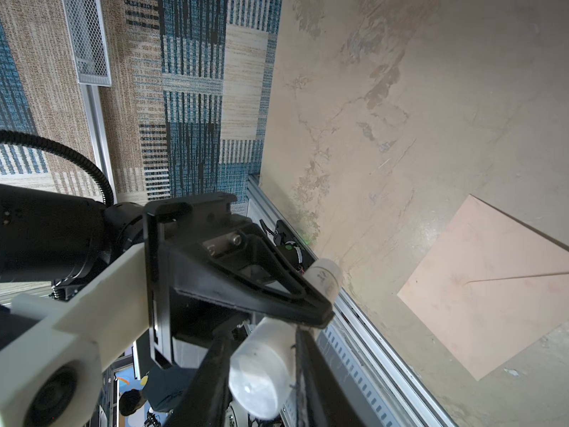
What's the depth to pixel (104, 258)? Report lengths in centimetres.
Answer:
17 cm.
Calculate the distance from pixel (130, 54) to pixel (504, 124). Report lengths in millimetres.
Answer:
621 mm.
